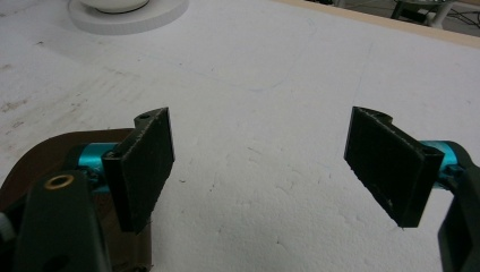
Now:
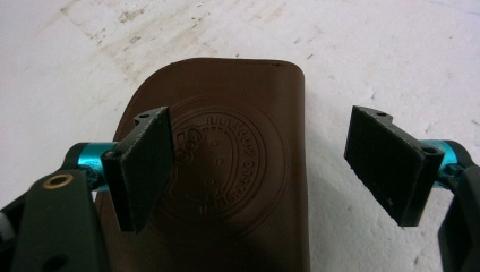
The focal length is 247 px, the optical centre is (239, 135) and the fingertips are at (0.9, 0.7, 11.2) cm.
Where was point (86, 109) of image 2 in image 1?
out of view
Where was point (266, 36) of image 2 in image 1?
[130, 113]
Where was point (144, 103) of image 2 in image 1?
[28, 168]
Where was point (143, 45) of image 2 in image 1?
[26, 128]
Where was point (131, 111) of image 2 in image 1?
[14, 176]
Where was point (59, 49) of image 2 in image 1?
out of view
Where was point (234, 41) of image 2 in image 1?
[106, 118]
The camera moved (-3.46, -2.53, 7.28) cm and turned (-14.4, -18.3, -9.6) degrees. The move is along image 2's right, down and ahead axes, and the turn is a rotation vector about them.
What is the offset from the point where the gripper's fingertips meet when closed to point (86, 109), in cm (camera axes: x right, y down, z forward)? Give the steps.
In image 1: out of view, so can't triangulate
Depth by eye ≈ 16.0 cm
Right of the camera = (x - centre x) · depth / focal length = (86 - 239) · 16.0 / 247 = -9.9 cm
Down from the camera = (y - centre y) · depth / focal length = (109 - 135) · 16.0 / 247 = -1.7 cm
From the fingertips = (right, down, depth) - fingertips = (-9.9, -1.7, 16.0) - (0.9, 0.7, 11.2) = (-10.8, -2.4, 4.8) cm
Between the fingers? no
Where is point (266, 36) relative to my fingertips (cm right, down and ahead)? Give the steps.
In image 1: (130, 113)
Lens distortion: small
With the camera's turn undone = (130, 113) rotated by (14.4, 18.3, 9.6) degrees = (222, 40)
Disparity in x = 222 - 266 = -44 px
Pixels from centre = 222 - 239 = -17 px
Depth = (focal length · move right - pixels from centre · move ahead) / disparity = (247 · (-3.46) - (-17) · 7.28) / (-44) = (-854.62 - (-123.76)) / (-44) = -730.86 / (-44) = 16.6 cm
Right of the camera = (x - centre x) · depth / focal length = (266 - 239) · 16.6 / 247 = 1.8 cm
Down from the camera = (y - centre y) · depth / focal length = (36 - 135) · 16.6 / 247 = -6.7 cm
From the fingertips = (right, down, depth) - fingertips = (1.8, -6.7, 16.6) - (0.9, 0.7, 11.2) = (0.9, -7.4, 5.4) cm
Between the fingers? no
